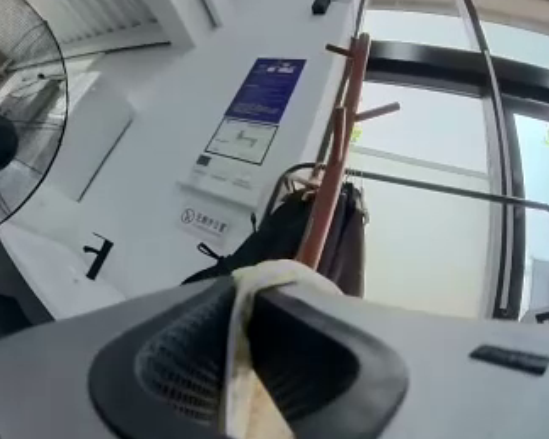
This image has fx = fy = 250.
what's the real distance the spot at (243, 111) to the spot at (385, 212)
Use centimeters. 84
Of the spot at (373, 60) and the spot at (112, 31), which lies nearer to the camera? spot at (373, 60)
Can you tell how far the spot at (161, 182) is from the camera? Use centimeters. 112
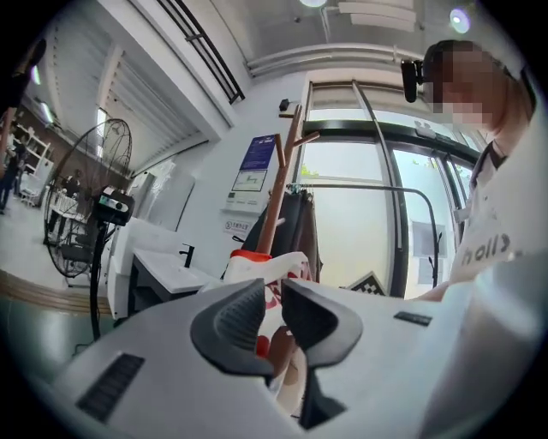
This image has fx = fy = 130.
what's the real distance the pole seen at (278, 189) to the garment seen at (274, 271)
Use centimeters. 21
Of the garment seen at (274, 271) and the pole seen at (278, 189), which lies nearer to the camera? garment
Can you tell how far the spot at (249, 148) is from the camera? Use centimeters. 123
